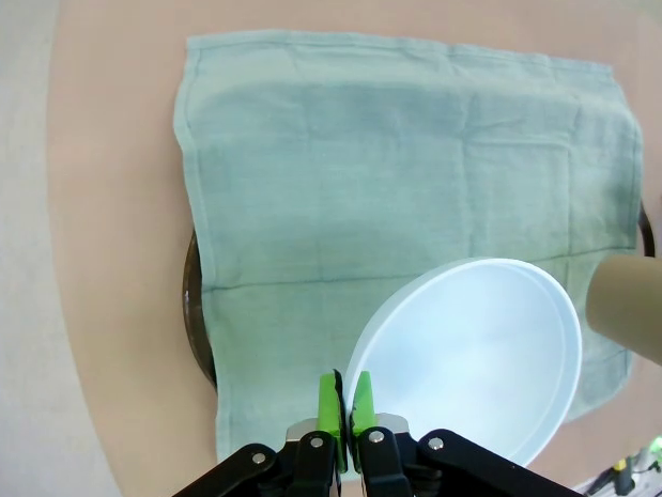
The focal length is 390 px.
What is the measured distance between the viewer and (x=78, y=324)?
0.754 feet

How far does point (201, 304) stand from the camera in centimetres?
24.6

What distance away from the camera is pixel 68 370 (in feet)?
0.758

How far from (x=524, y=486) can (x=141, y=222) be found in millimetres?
248

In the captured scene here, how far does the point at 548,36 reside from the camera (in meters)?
0.307

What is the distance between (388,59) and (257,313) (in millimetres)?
205

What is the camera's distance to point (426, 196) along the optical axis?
27.3 cm

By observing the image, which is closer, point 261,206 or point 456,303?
point 456,303

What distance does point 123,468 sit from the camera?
0.252m

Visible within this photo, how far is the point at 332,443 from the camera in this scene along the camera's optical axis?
0.097m

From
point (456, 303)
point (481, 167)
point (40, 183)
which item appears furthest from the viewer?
point (481, 167)

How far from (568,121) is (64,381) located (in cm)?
48.0

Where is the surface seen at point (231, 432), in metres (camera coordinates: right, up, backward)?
(-0.072, -0.133, -0.254)

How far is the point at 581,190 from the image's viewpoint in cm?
31.3

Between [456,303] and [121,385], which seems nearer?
[456,303]

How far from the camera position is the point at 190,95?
0.227 meters

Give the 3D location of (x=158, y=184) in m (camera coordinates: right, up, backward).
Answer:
(-0.112, 0.042, -0.235)

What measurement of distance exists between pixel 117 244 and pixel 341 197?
155 millimetres

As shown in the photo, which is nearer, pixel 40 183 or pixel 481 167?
pixel 40 183

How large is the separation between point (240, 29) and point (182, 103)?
6.7 cm

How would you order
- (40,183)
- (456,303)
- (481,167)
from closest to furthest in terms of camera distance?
(456,303)
(40,183)
(481,167)

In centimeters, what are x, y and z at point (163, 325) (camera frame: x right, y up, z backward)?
(-11.6, -5.3, -24.8)

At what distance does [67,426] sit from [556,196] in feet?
1.508
